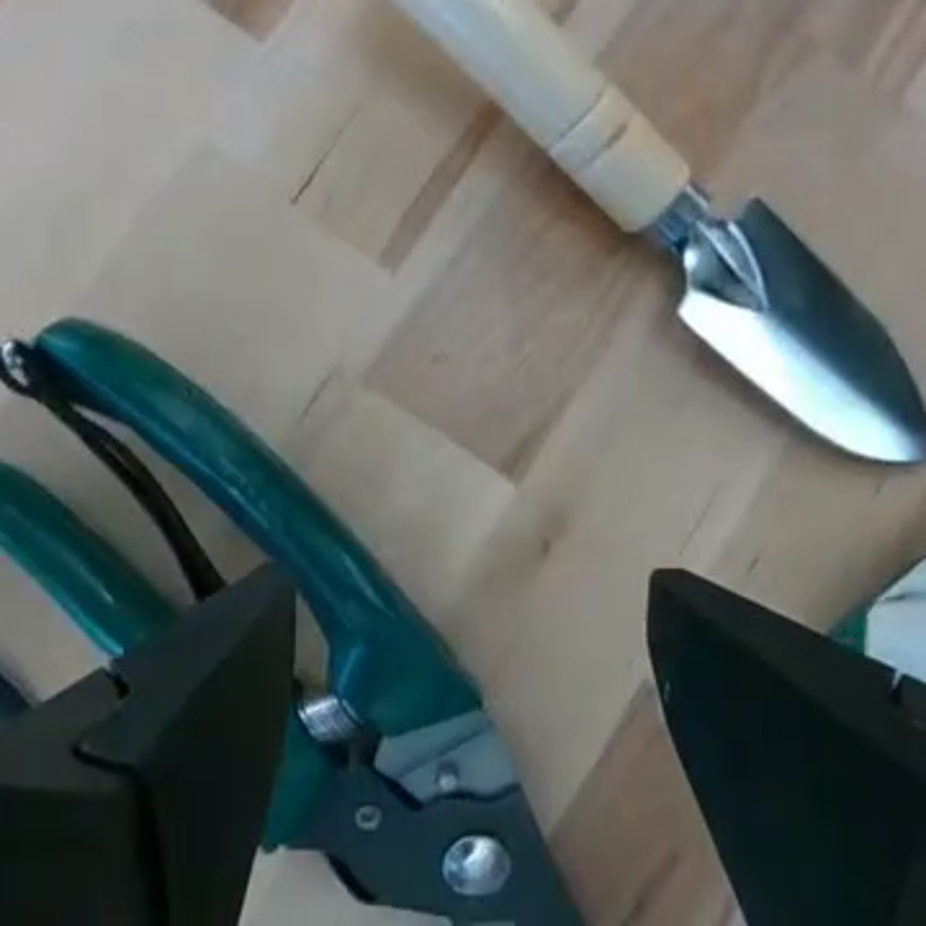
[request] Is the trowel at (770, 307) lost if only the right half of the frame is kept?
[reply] no
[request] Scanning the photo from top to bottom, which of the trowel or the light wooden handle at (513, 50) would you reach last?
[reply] the trowel
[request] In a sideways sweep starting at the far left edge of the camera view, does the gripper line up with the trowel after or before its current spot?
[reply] after
